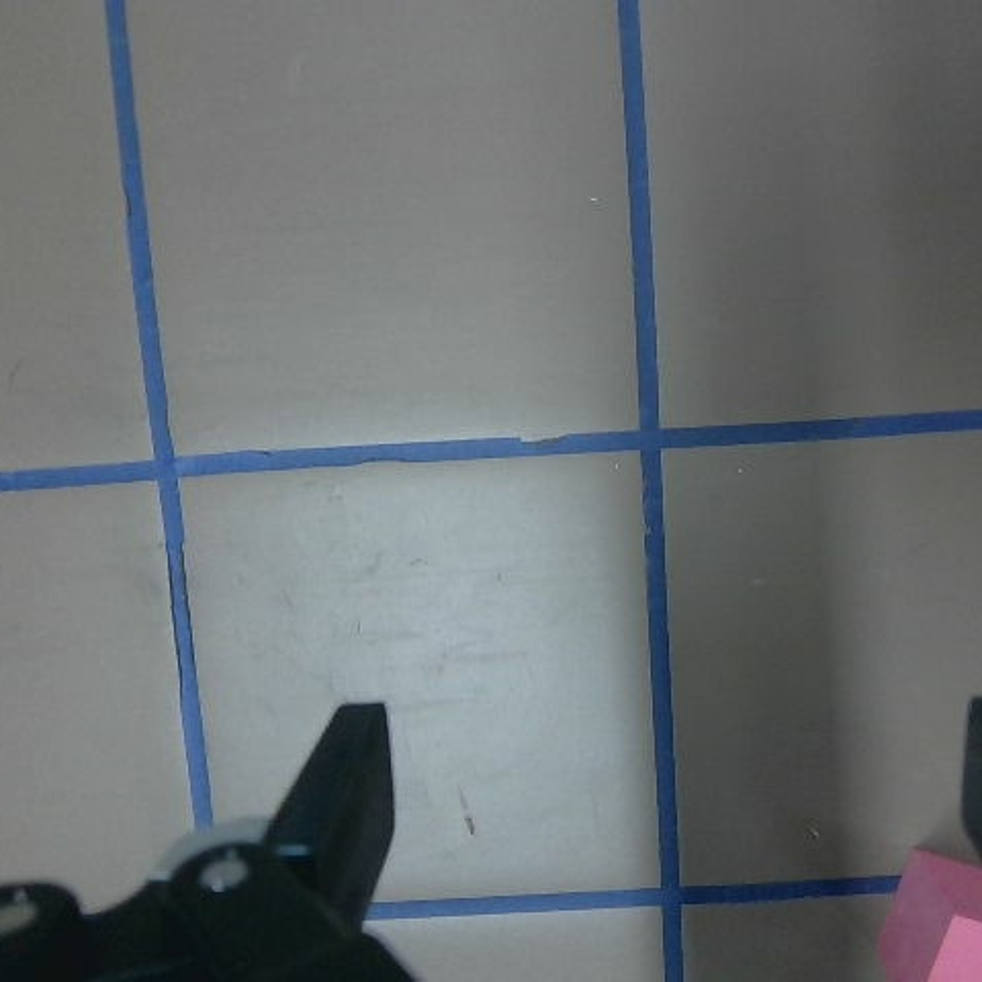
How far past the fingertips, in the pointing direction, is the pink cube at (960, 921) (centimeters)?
24
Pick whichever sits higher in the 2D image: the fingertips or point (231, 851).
the fingertips
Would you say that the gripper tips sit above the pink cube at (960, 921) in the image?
yes
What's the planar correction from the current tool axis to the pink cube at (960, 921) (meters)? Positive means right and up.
[0.14, -0.21]
